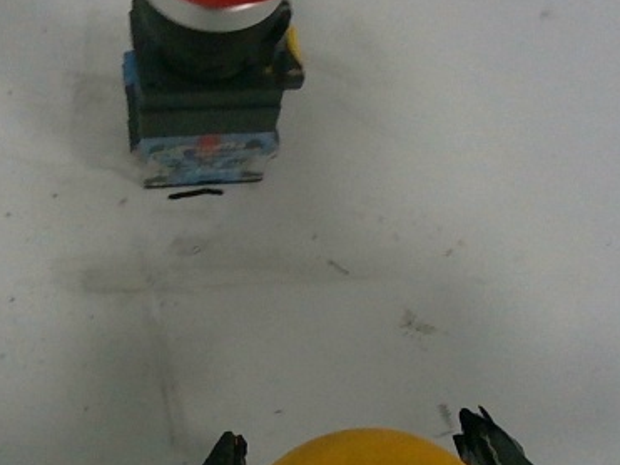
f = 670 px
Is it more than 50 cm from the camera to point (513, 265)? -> no
